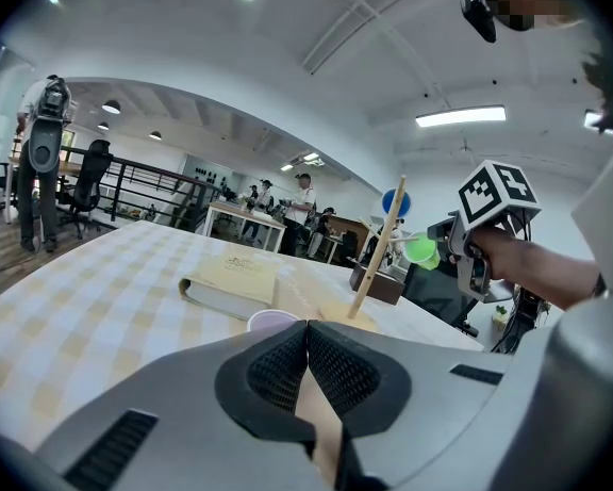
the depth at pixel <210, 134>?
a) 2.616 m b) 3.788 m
b) 3.788 m
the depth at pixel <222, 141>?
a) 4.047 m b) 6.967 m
a) 4.047 m
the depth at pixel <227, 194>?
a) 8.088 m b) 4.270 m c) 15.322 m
b) 4.270 m
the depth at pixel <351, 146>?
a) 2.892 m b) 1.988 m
a) 2.892 m
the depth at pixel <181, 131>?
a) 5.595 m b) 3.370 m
b) 3.370 m
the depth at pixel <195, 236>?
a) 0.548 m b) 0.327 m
a) 0.548 m
